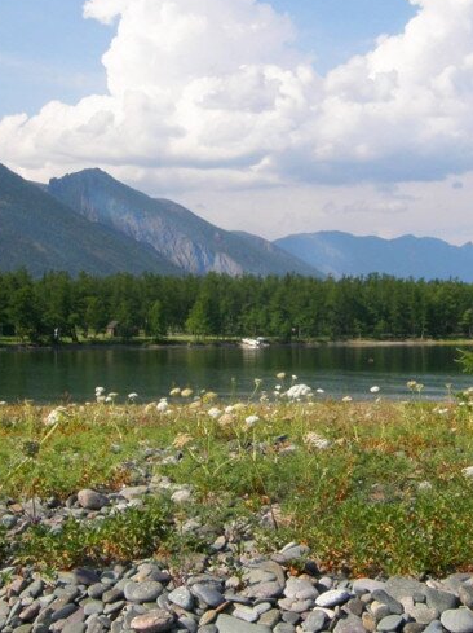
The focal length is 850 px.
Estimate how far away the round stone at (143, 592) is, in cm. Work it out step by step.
Endpoints: (123, 592), (164, 589)
True size ≈ 35.7 cm
Apparent size = sqrt((164 - 123)^2 + (592 - 589)^2) = 41 px
Distance from the camera = focal length * true size / apparent size = 850 * 35.7 / 41 = 740.1 cm
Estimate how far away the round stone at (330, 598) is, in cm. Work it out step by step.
Endpoints: (314, 606), (350, 591)
True size ≈ 33.0 cm
Apparent size = sqrt((350 - 314)^2 + (606 - 591)^2) = 39 px
Distance from the camera = focal length * true size / apparent size = 850 * 33.0 / 39 = 719.2 cm
